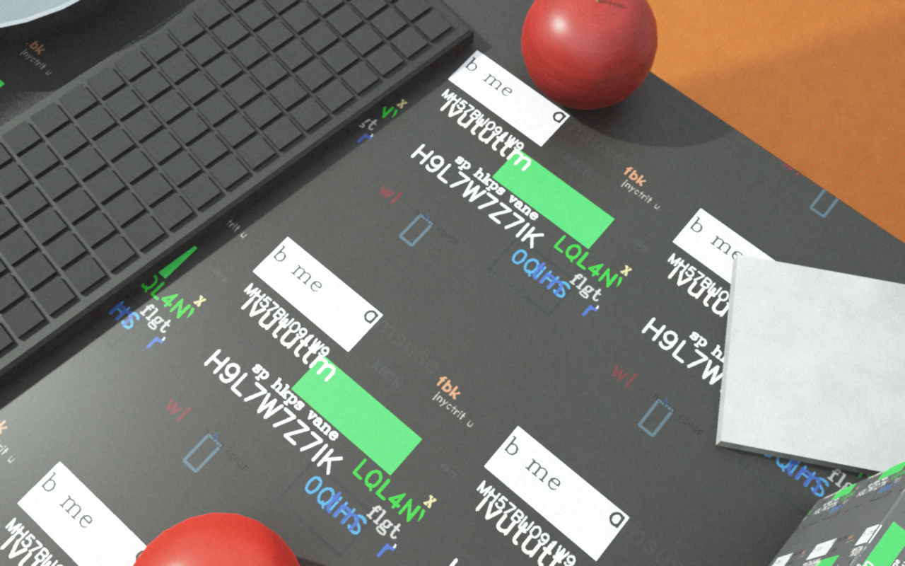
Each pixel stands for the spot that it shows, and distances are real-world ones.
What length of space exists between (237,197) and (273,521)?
0.178m

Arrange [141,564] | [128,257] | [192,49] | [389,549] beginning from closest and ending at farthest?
1. [141,564]
2. [389,549]
3. [128,257]
4. [192,49]

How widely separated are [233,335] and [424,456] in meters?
0.123

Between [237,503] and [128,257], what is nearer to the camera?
[237,503]

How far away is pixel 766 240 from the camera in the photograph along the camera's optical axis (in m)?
0.534

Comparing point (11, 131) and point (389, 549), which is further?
point (11, 131)

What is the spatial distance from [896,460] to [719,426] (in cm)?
8.8

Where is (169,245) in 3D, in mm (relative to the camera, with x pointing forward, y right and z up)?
(515, -155, 20)

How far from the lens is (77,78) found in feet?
1.821

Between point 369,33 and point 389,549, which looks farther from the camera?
point 369,33

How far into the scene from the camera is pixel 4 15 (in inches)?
22.98

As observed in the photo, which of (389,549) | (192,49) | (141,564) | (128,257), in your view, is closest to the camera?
(141,564)

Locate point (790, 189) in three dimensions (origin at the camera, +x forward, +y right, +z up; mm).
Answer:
(547, 196, 54)

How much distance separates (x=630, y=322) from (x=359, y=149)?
186 mm

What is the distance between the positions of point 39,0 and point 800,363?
50.1 cm

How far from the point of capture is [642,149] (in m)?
0.556

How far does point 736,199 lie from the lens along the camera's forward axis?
1.785ft

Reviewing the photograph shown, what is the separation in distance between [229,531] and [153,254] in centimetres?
17.4

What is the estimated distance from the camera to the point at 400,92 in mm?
563

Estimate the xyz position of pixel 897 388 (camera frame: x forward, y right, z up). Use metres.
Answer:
(0.492, 0.232, -0.055)

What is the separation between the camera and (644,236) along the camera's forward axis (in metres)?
0.534

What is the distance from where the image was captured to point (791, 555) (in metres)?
0.439

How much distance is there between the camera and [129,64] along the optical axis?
0.555 metres
